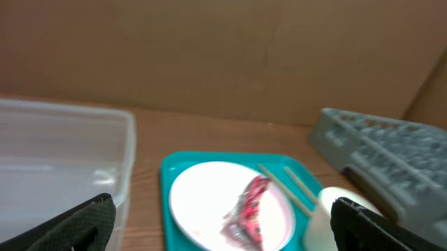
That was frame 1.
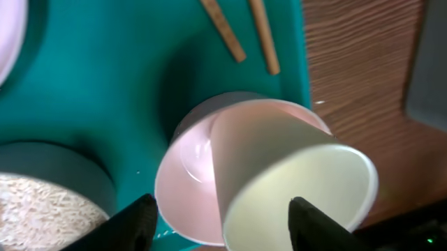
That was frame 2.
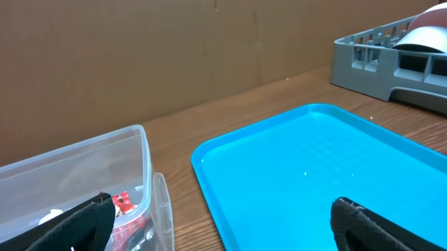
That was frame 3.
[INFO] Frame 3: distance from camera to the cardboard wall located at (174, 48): 21.5 inches
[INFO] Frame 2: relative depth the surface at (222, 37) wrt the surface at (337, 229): 3.0 inches
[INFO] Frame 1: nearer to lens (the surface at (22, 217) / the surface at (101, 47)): the surface at (22, 217)
